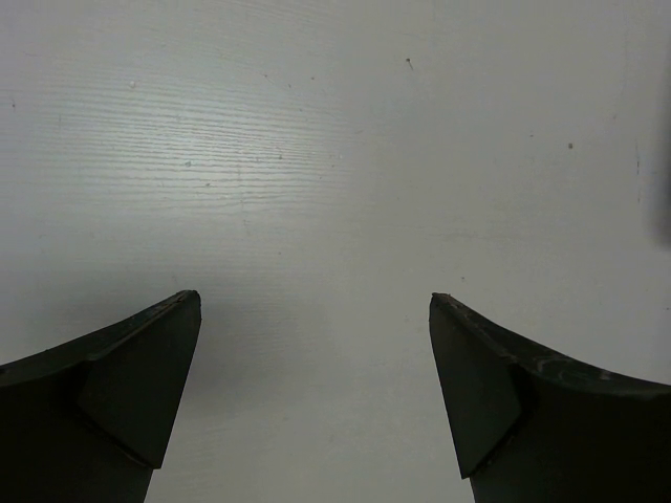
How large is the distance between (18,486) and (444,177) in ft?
1.17

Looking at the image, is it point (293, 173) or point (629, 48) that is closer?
point (293, 173)

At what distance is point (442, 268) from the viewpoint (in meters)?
0.38

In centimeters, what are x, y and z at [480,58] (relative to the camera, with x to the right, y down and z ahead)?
(13.9, -18.0, 37.1)

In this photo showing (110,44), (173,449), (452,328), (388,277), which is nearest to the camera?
(452,328)

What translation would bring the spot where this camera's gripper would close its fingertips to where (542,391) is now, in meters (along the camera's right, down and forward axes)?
(0.042, 0.007, -0.079)

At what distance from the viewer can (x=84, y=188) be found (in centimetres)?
26.9

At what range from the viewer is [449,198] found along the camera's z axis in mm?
374

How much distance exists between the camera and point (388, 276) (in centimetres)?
35.8

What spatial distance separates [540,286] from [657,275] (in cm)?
19.5

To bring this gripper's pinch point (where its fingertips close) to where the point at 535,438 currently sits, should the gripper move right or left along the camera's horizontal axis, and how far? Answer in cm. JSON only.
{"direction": "right", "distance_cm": 4.3}

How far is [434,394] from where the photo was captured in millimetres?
390

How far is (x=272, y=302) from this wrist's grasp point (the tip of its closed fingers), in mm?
179

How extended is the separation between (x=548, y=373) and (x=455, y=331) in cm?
4.3

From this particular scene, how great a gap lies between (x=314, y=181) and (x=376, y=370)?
173 millimetres

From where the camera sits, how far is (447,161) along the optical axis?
0.37 meters

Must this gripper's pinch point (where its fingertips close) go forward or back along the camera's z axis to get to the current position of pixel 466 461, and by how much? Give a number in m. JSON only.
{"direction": "back", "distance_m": 0.039}

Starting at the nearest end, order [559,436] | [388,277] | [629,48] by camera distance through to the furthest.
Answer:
[559,436]
[388,277]
[629,48]

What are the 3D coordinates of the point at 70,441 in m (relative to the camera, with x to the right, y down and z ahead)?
(-0.049, 0.035, 0.077)

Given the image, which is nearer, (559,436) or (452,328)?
(559,436)

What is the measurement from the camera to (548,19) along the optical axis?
0.40m

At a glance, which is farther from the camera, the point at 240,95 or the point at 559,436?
the point at 240,95

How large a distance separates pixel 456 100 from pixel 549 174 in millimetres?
134

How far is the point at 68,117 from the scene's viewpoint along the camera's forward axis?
0.26 metres

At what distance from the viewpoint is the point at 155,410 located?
114 mm

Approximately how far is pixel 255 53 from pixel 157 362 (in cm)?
25.6

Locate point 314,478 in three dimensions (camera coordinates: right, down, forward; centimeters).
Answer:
(-1.2, 19.2, 35.2)
